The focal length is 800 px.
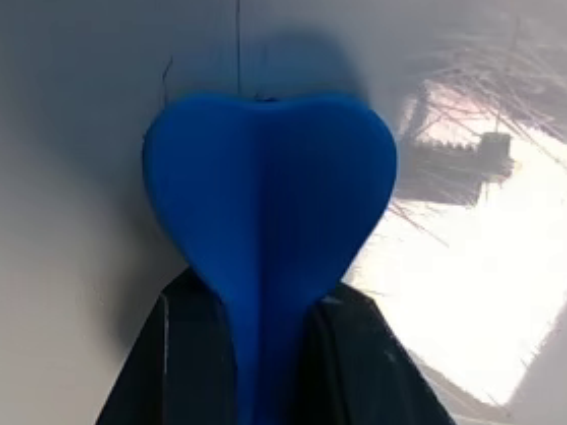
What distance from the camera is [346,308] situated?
106mm

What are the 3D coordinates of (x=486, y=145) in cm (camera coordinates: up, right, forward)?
(1.0, 3.1, 13.0)

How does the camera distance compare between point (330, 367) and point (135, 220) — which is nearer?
point (330, 367)

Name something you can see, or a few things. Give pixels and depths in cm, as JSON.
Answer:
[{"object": "blue eraser", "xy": [267, 188], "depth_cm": 10.8}]

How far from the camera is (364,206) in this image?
10.9 centimetres

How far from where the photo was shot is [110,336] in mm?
142

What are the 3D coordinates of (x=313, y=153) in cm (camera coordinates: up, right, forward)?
(0.8, 0.4, 10.7)

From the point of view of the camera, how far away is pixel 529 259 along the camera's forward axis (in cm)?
14.1

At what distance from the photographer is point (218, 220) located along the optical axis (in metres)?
0.107

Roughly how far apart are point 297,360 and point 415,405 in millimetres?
22

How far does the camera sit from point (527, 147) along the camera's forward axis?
13.1 centimetres

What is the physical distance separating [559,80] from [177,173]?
0.198 feet

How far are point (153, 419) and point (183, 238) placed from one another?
0.028m

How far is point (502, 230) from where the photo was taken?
0.138 metres

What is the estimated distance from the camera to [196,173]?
106mm
